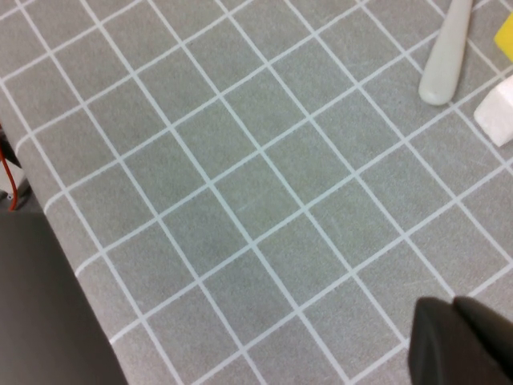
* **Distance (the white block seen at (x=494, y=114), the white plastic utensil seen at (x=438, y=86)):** 3.8 centimetres.
